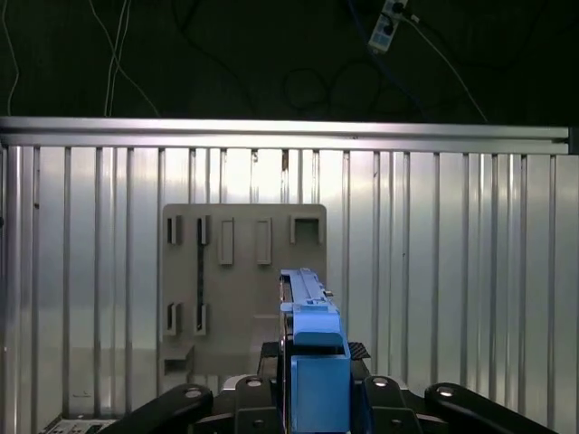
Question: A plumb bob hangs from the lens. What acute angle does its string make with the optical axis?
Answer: ~2 degrees

